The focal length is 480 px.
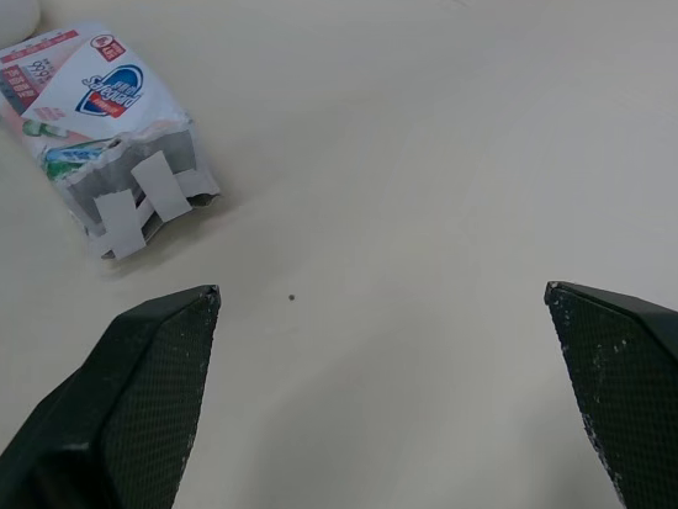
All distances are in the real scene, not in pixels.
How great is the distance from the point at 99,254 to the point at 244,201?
5.5cm

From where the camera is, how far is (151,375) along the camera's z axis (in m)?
0.067

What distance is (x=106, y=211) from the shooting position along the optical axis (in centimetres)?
16.2

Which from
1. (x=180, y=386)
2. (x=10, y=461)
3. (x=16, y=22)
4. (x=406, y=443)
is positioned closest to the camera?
(x=10, y=461)

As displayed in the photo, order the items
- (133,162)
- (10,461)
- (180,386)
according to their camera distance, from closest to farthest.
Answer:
(10,461)
(180,386)
(133,162)

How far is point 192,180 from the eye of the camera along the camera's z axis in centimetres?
17.1

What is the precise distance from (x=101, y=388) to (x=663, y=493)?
0.076 metres

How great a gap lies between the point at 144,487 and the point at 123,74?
6.85 inches

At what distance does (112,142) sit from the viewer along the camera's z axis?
0.533 feet

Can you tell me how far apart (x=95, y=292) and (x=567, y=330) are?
15.0 centimetres

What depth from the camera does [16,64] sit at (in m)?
0.205

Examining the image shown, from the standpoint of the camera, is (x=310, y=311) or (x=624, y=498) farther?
(x=310, y=311)

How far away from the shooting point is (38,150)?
168mm

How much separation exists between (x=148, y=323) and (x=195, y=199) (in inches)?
4.45

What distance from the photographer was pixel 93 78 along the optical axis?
194 mm

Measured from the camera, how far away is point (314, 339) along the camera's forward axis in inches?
5.55

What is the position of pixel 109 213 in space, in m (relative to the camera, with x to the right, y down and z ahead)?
(-0.078, -0.014, 0.163)

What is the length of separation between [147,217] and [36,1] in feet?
0.641

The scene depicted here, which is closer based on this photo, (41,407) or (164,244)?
(41,407)

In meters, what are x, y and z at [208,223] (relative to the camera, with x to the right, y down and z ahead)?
(-0.049, -0.012, 0.183)

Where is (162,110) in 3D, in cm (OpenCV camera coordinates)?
(-6.3, -5.2, 17.4)

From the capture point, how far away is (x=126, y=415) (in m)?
0.060

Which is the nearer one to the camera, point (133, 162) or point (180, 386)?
point (180, 386)
